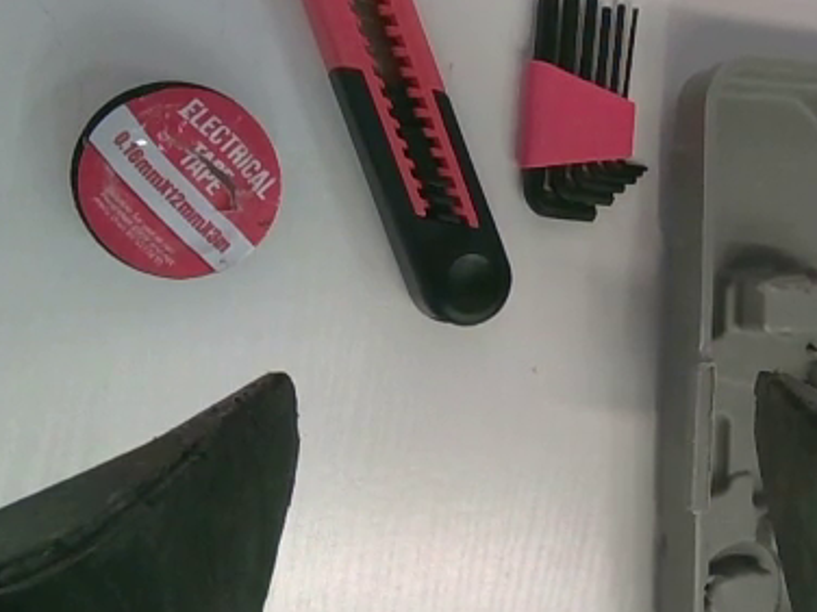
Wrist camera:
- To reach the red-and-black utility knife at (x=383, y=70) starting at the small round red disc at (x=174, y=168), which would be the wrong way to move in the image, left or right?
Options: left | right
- left
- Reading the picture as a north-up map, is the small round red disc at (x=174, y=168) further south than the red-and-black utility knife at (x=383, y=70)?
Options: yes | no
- yes
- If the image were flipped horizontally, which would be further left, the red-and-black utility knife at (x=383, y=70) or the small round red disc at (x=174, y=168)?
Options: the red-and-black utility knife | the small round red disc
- the red-and-black utility knife
